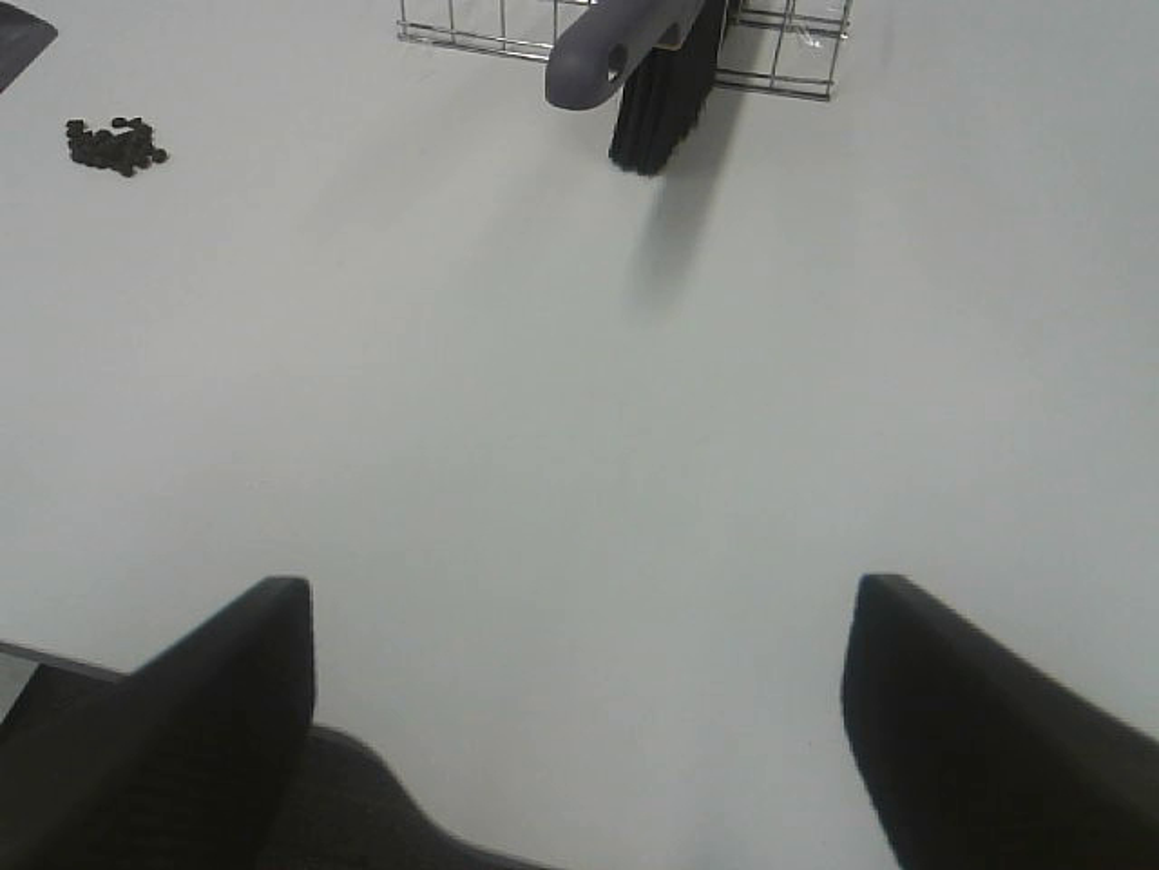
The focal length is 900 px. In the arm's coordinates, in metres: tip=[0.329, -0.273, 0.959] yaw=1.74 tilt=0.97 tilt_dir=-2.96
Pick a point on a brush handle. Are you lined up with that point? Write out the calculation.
Brush handle: at (598, 53)
Where the gripper would land if lowered vertically: below the image
Error right in the image ≈ 0.011 m
Error up in the image ≈ 0.284 m
Image right, in the arm's axes = (cos(yaw), sin(yaw)) = (cos(1.74), sin(1.74)) = (-0.168, 0.986)
Image up, in the arm's axes = (-sin(yaw), cos(yaw)) = (-0.986, -0.168)
Move = error right × image right + error up × image up = 0.011 × (-0.168, 0.986) + 0.284 × (-0.986, -0.168) = (-0.282, -0.037) m
Target = tip + move = (0.329, -0.273) + (-0.282, -0.037) = (0.047, -0.310) m
Distance to move = √((-0.282)² + (-0.037)²) = 0.284 m
Lined up (within 0.02 m)? 0.284 ≥ 0.02, so no
